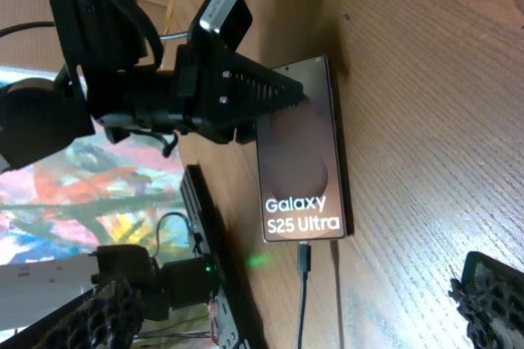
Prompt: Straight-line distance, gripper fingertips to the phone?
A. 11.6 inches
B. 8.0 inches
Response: B

